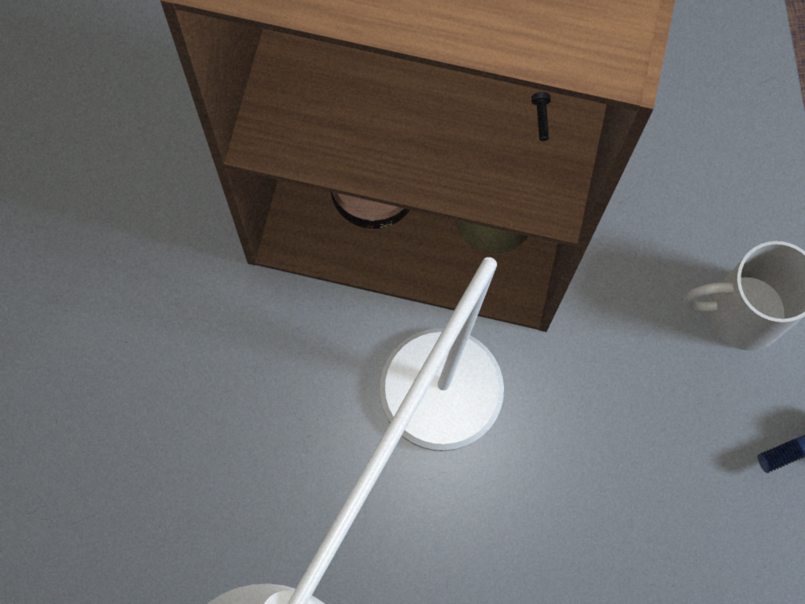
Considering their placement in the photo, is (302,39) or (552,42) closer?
(552,42)

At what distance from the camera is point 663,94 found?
1371mm

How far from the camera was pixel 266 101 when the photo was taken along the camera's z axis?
1.07 m

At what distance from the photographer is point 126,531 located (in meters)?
1.25

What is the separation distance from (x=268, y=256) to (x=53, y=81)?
292mm

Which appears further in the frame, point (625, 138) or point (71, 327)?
point (71, 327)

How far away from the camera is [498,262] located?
1.31m

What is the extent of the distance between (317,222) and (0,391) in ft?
1.13

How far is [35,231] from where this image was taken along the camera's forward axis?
4.341ft

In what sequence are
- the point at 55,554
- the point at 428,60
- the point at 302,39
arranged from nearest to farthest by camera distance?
1. the point at 428,60
2. the point at 302,39
3. the point at 55,554

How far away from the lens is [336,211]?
1.32 metres

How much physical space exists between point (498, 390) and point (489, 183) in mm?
279

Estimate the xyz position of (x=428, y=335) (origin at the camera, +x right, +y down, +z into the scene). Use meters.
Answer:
(0.025, 0.032, 1.282)

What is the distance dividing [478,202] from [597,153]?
101 millimetres

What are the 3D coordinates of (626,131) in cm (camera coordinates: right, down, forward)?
(13.9, -10.6, 83.6)

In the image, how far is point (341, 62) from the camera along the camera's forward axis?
108.0cm

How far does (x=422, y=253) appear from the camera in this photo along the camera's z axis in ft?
4.31

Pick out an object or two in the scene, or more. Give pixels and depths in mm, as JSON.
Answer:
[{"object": "bolt", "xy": [542, 113], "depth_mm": 1059}]
